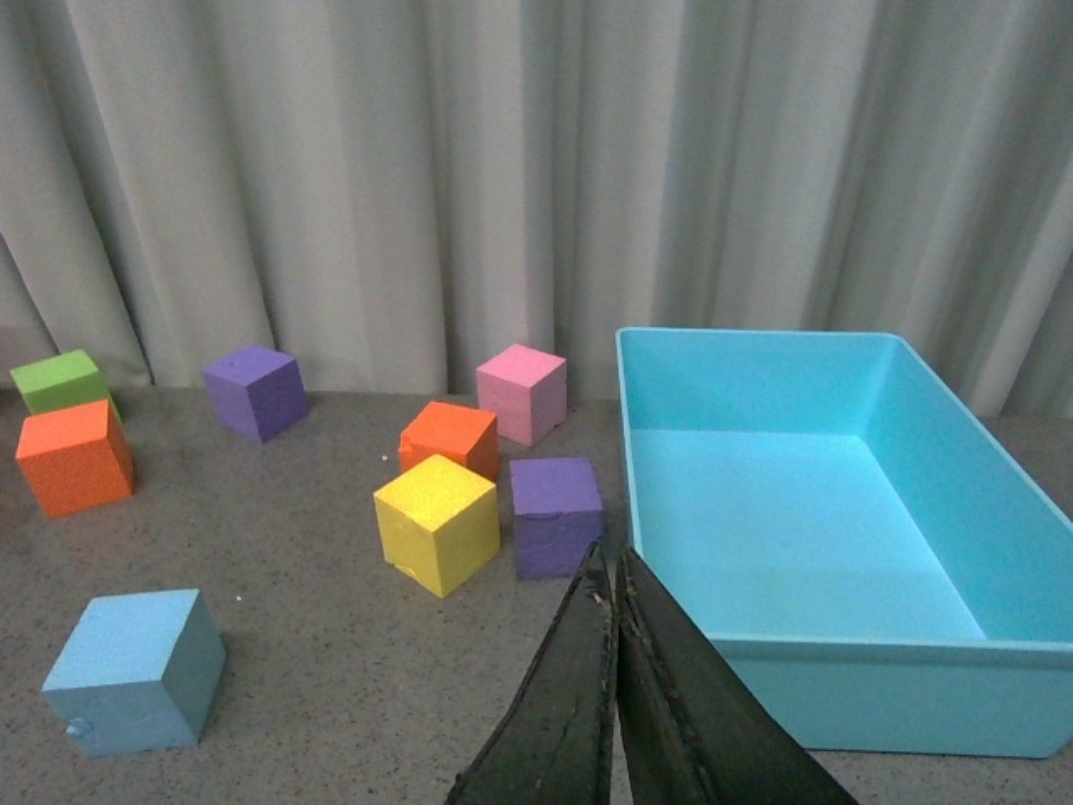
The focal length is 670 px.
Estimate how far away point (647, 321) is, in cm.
64.0
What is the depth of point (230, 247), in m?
0.597
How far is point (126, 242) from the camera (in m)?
0.617
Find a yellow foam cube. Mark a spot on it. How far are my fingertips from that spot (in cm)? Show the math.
Where the fingertips would meet: at (589, 560), depth ≈ 10.0 cm
Yellow foam cube: at (438, 512), depth ≈ 42.3 cm
Forward = object depth − fingertip depth = 42.3 − 10.0 = 32.3 cm
Right of the fingertips ≈ -7.1 cm
Down from the fingertips ≈ 4.2 cm
Straight-line distance = √(forward² + right² + down²) = √(32.3² + (-7.1)² + 4.2²) = 33.3 cm
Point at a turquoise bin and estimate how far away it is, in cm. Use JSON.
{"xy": [859, 545], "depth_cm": 48.5}
